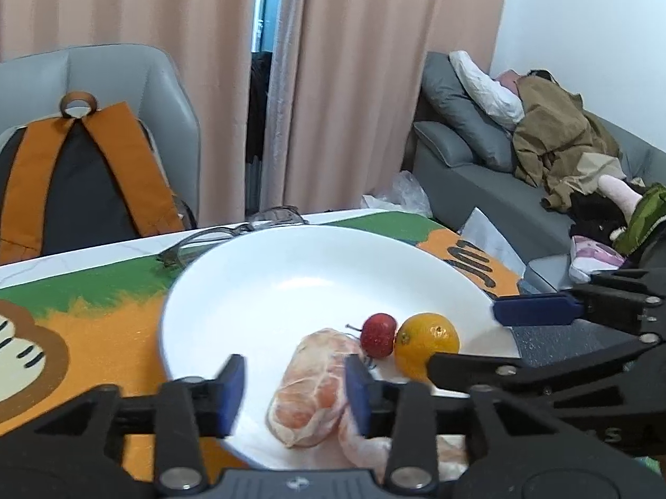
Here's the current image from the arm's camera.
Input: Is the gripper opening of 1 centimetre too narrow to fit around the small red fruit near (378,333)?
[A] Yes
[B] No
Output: A
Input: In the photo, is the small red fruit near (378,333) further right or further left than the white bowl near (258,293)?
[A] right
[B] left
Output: A
